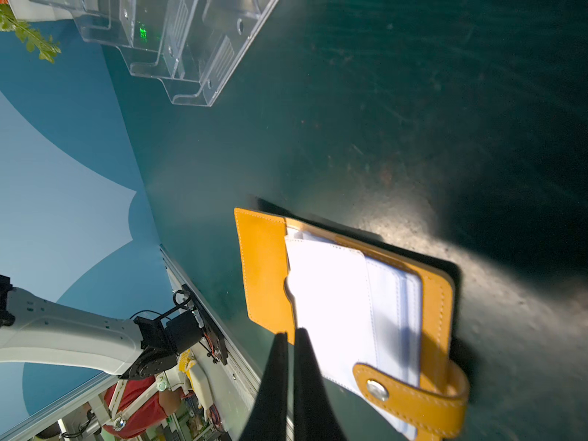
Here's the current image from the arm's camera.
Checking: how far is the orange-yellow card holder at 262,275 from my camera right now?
Roughly 8.1 inches
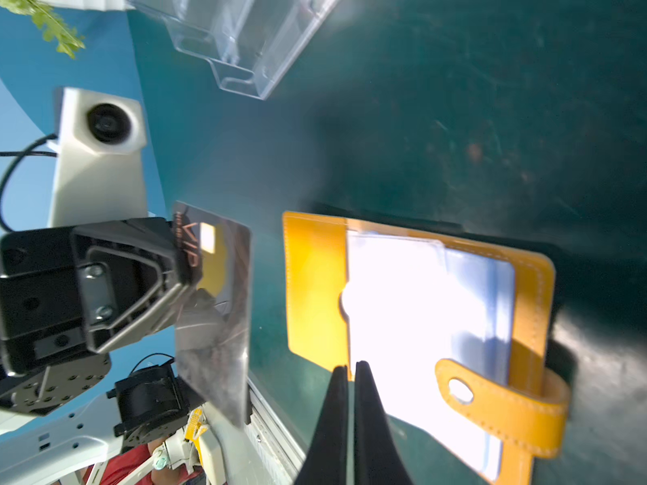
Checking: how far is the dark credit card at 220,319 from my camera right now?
Roughly 5.0 inches
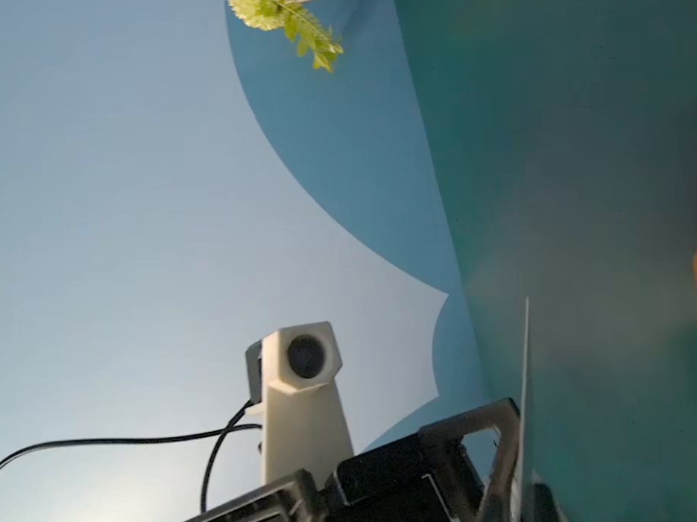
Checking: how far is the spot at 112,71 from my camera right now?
Roughly 26.4 inches
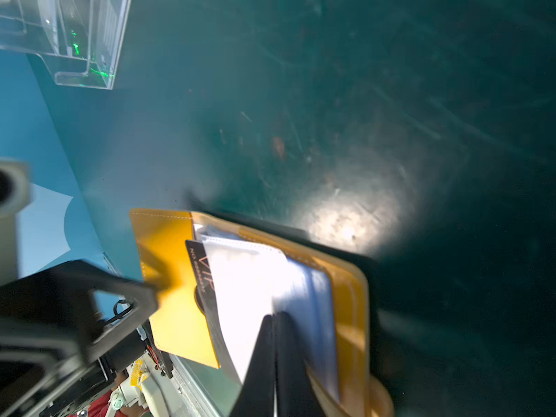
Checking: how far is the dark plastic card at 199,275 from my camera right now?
Roughly 5.0 inches
